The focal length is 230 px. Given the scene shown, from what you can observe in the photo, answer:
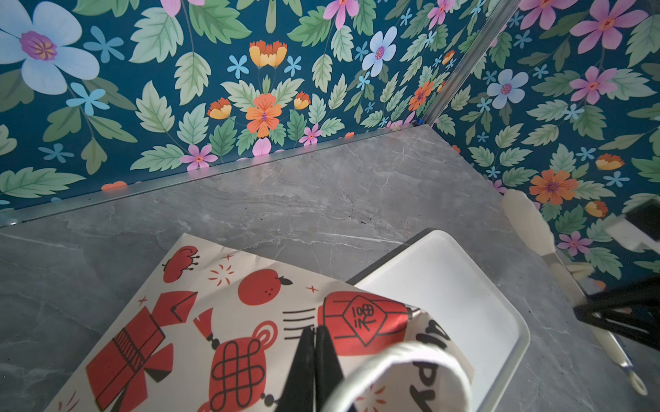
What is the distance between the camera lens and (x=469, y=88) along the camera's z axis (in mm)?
676

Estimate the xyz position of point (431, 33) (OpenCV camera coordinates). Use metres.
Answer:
(0.255, -0.366, 0.511)

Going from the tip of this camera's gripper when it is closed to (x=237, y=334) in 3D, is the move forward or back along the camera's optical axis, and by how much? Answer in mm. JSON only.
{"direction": "forward", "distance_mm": 102}

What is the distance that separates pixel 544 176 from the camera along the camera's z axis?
1.965ft

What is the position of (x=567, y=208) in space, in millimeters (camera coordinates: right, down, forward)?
(635, 0, 581)

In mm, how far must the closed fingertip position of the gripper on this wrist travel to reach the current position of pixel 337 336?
87

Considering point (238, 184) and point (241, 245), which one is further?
point (238, 184)

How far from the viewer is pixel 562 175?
22.50 inches

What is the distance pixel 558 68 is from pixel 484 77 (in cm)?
14.9

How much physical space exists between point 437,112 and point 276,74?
23.45 inches

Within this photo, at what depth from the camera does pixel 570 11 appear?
1.603 feet

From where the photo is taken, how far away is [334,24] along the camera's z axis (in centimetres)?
37.8

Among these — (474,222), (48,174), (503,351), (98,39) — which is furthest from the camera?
(474,222)

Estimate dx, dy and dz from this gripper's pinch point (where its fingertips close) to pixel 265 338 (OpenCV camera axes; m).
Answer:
(-0.041, 0.049, 0.095)

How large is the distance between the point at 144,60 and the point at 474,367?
1.960ft

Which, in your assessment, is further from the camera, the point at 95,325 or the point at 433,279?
the point at 433,279

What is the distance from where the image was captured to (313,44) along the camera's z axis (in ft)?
1.259

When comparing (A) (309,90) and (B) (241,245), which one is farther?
(A) (309,90)

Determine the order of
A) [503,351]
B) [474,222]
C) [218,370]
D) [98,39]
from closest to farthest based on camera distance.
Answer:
[218,370] < [98,39] < [503,351] < [474,222]

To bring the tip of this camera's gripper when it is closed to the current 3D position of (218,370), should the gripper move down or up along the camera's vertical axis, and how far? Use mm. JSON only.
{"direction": "down", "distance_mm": 68}

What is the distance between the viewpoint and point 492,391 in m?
0.328

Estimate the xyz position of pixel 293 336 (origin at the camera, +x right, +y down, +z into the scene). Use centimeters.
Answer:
(-1.9, 9.7, 18.5)

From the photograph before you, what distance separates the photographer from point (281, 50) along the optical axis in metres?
0.363

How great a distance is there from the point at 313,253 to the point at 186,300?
0.638ft

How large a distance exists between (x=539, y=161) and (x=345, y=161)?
520 millimetres

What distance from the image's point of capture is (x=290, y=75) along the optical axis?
0.401 m

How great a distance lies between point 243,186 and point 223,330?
0.262 m
